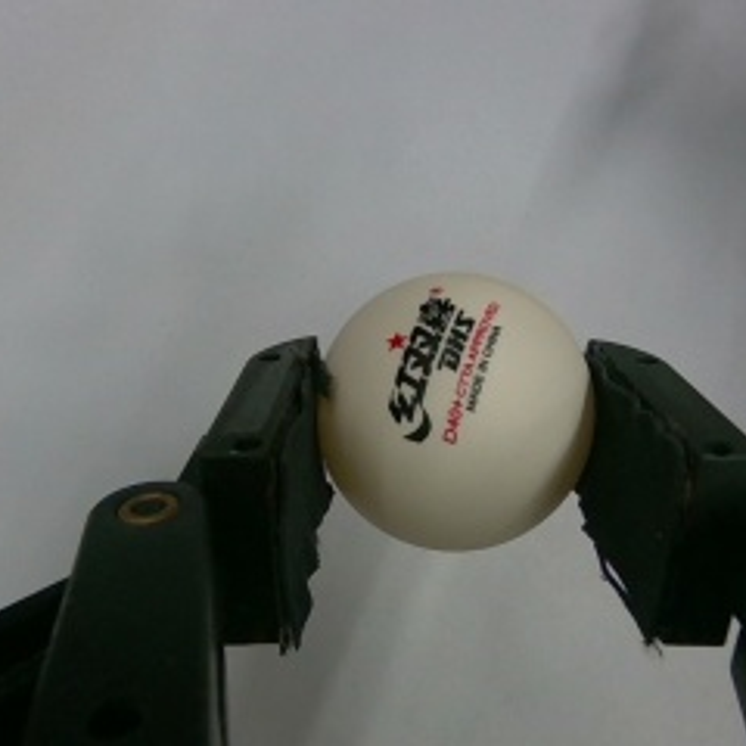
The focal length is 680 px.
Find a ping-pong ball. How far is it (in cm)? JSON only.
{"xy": [458, 399], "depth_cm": 7.5}
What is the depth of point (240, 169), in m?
0.205
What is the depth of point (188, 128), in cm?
20.9
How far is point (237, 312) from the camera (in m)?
0.190
